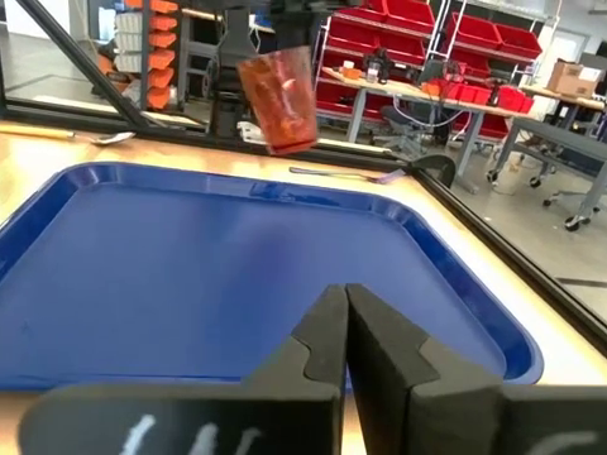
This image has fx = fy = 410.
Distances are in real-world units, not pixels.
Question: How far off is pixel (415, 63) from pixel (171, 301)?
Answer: 376.8 centimeters

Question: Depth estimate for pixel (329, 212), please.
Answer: 54.7 centimeters

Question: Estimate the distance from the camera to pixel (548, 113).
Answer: 359.2 centimeters

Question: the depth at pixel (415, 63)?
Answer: 360.7 centimeters

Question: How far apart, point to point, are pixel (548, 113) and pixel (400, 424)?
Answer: 425.3 centimeters

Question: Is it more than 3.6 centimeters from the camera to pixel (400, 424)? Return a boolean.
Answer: true

